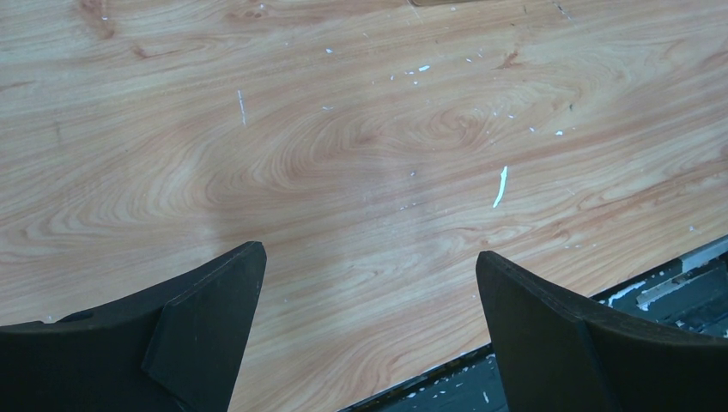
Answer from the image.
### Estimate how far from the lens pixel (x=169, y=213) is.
Approximately 22.6cm.

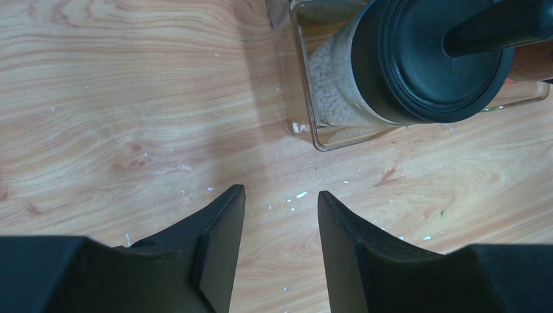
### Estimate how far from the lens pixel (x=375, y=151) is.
Approximately 23.1cm.

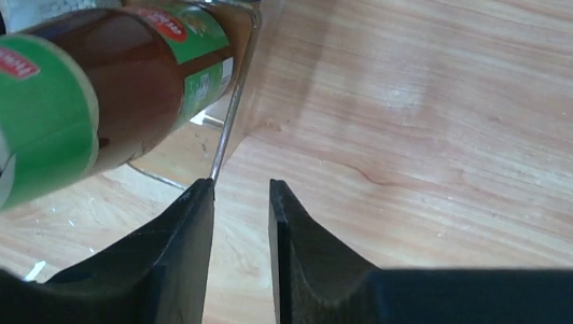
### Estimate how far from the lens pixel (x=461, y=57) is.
Approximately 21.8cm.

